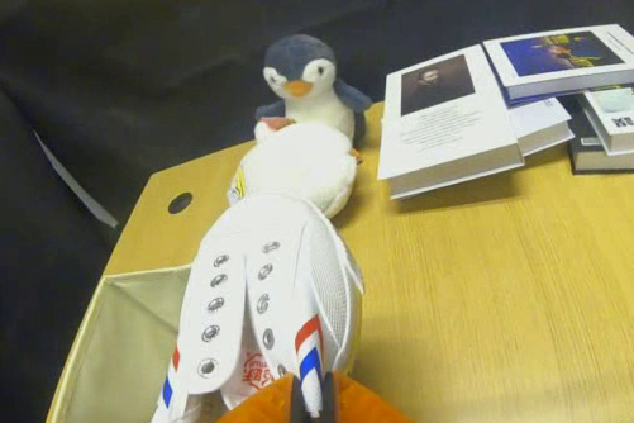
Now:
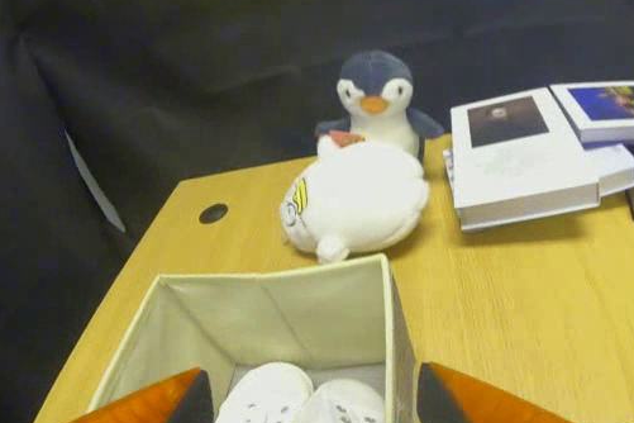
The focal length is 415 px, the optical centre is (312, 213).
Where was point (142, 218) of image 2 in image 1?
[123, 214]
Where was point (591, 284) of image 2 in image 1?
[523, 245]
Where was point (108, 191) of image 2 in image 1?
[92, 192]
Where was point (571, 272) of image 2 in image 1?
[504, 234]
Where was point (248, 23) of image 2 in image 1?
[184, 19]
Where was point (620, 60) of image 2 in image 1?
[565, 7]
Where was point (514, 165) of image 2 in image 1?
[435, 131]
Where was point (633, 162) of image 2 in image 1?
[564, 116]
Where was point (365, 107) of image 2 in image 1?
[290, 90]
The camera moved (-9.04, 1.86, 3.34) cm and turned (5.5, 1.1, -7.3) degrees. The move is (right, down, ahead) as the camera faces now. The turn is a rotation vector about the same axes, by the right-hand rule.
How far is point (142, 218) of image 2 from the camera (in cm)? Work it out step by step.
Match in image 1: (123, 214)
Lens distortion: too large to triangulate
Depth ≈ 106.9 cm
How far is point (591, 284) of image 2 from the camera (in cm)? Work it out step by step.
Match in image 1: (523, 245)
Lens distortion: too large to triangulate
Depth ≈ 36.9 cm
